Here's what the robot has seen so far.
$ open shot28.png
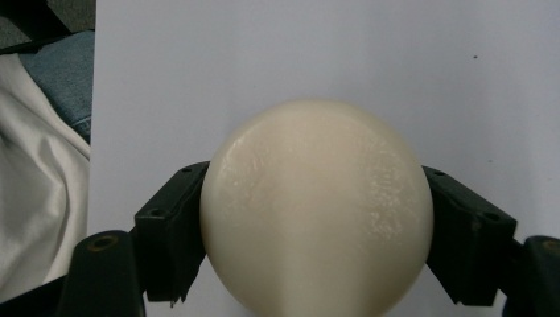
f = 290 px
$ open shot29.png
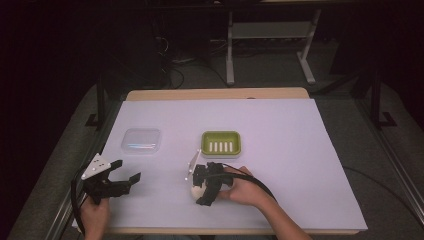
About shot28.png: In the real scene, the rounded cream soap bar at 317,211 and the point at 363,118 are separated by 1.1 in, point to point.
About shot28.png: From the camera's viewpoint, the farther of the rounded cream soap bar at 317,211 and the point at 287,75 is the point at 287,75.
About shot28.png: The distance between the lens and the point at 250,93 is 5.0 in.
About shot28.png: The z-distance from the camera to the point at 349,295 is 2.7 in.
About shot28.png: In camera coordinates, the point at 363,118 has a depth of 2.9 in.
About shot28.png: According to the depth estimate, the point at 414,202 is 2.8 in from the camera.
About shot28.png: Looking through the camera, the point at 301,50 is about 5.1 in away.
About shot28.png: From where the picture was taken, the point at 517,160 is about 4.7 in away.
